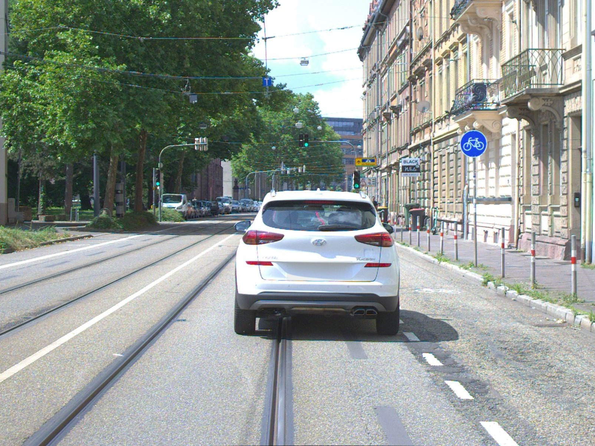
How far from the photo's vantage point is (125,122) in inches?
2151

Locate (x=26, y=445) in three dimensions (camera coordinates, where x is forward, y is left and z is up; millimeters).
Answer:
(7953, 1682, -1374)

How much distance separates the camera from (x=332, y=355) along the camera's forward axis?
41.3 ft

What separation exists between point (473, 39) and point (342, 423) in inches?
1581

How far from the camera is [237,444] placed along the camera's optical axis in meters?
8.06

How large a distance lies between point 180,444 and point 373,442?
1213 millimetres

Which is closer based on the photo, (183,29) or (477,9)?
(477,9)

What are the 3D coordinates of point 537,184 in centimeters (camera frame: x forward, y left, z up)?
(3572, -675, 108)

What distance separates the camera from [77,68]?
54.4m

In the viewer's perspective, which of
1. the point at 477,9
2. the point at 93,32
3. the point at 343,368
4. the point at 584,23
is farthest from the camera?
the point at 93,32

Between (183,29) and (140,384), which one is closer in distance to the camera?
(140,384)

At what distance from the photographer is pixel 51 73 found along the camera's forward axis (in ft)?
201

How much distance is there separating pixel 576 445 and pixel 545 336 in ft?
22.0

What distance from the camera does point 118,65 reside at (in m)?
54.7

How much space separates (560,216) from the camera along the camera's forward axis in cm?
3222

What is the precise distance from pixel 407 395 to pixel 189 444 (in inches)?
104

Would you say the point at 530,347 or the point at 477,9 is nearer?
the point at 530,347

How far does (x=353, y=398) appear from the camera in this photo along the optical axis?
9856mm

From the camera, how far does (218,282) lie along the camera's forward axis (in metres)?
23.4

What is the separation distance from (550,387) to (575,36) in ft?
68.7

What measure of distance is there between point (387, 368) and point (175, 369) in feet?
6.30

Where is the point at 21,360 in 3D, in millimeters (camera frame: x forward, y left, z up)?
(11761, 2538, -1257)

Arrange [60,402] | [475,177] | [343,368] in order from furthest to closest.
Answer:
[475,177]
[343,368]
[60,402]
